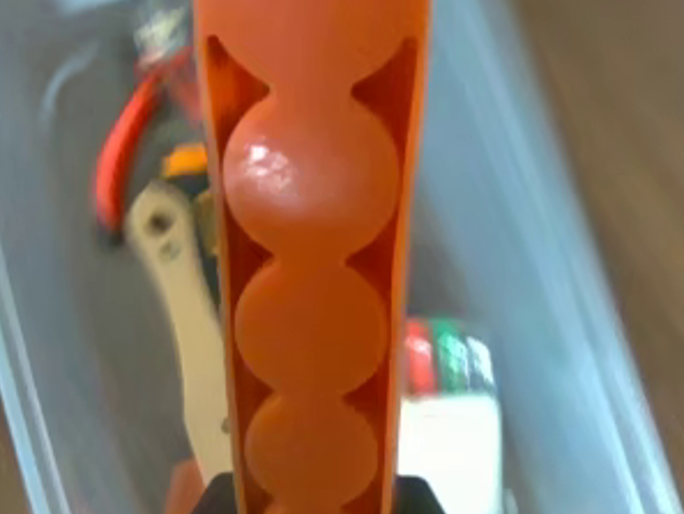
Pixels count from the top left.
1. Find out if the spot at x=454, y=102 is farther than 27 inches from the camera
no
2. Find out if the spot at x=176, y=296 is farther than 20 inches from the camera
no
3. Find out if the spot at x=8, y=270 is farther than 8.5 inches from the camera
yes
4. Find out if the spot at x=293, y=252 is farther than 5 inches from the camera
no
